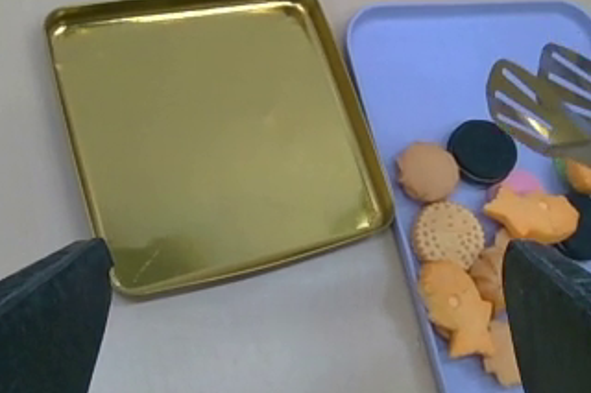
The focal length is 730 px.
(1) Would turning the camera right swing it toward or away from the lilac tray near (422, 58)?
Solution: Toward
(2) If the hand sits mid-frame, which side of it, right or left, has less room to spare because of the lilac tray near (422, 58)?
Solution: Right
